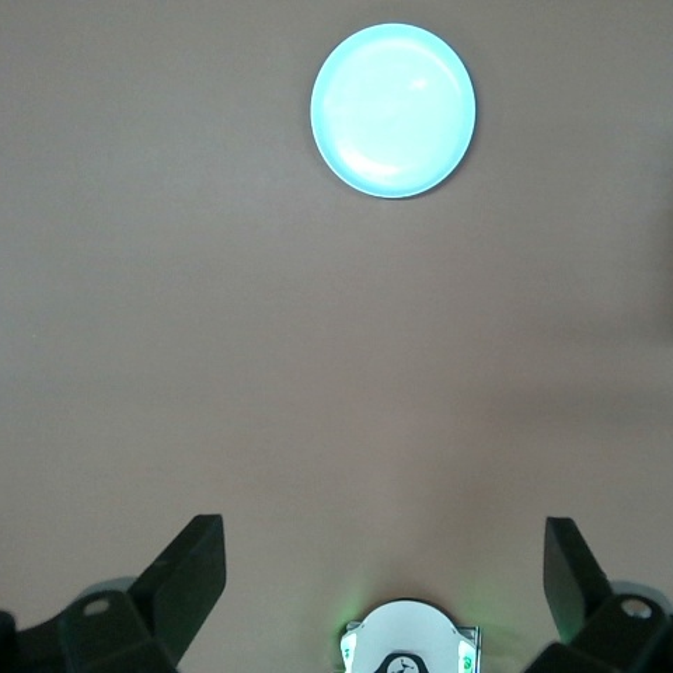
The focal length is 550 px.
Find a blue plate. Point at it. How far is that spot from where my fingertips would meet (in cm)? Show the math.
Where the fingertips would meet: at (384, 547), depth ≈ 16.4 cm
Blue plate: at (393, 98), depth ≈ 61.4 cm
Ahead = object depth - fingertip depth = 61.4 - 16.4 = 45.0 cm
Right of the fingertips ≈ -1.8 cm
Down from the fingertips ≈ -33.9 cm
Distance = √(ahead² + right² + down²) = √(45.0² + (-1.8)² + (-33.9)²) = 56.4 cm
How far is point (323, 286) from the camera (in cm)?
66.8
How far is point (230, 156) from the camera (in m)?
0.643
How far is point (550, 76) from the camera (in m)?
0.607
